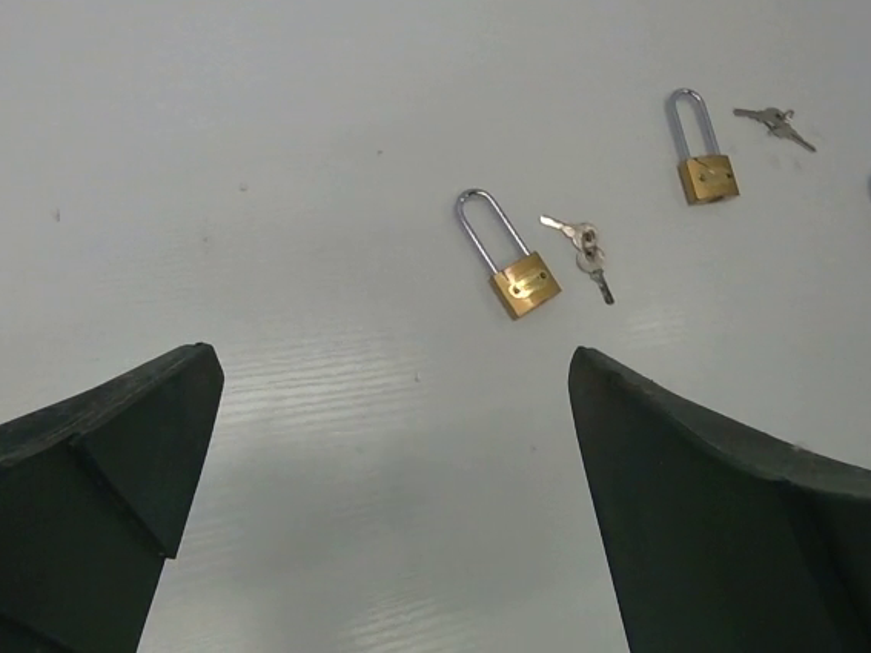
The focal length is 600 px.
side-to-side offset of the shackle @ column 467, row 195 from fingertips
3.4 cm to the right.
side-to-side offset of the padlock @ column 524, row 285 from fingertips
6.3 cm to the right.
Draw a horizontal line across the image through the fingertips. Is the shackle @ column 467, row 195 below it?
No.
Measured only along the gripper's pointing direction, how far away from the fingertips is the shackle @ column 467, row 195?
16.8 cm.
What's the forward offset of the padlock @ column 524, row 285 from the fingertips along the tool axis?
12.0 cm.
